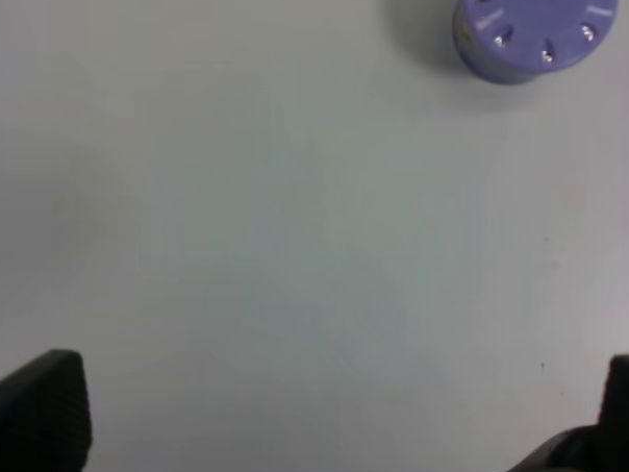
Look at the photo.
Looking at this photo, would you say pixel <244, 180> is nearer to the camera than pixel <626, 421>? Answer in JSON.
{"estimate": false}
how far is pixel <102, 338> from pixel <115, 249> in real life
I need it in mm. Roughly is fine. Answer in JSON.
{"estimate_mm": 50}
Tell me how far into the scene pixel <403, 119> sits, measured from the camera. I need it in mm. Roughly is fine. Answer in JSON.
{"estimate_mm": 362}
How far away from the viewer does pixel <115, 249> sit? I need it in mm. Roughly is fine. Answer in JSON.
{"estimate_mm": 357}
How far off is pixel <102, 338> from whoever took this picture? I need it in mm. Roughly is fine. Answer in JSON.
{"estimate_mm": 355}
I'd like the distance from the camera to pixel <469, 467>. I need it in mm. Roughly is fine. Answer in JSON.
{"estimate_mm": 353}
